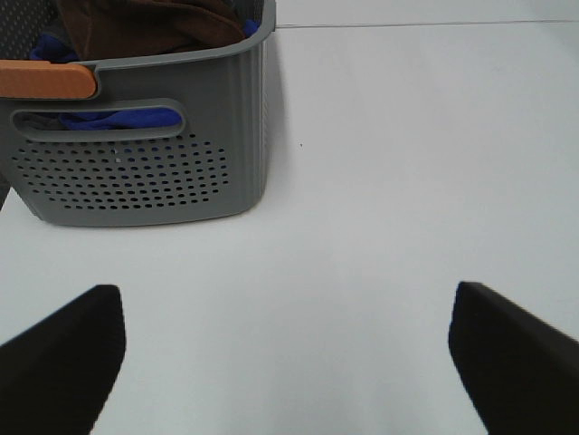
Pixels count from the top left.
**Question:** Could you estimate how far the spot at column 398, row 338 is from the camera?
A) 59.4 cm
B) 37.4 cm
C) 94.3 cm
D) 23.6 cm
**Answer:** B)

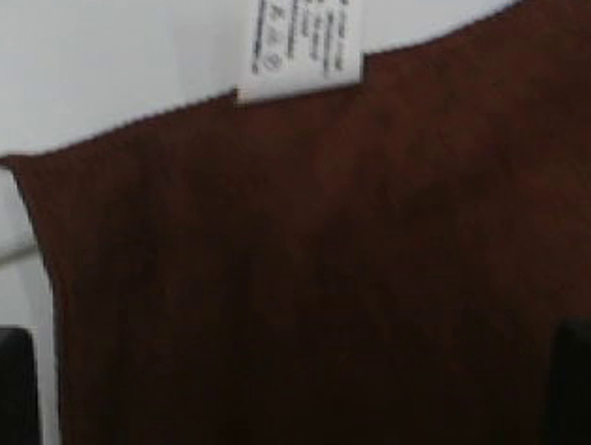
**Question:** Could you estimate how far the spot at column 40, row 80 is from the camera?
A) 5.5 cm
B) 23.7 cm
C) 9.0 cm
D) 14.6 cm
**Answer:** B)

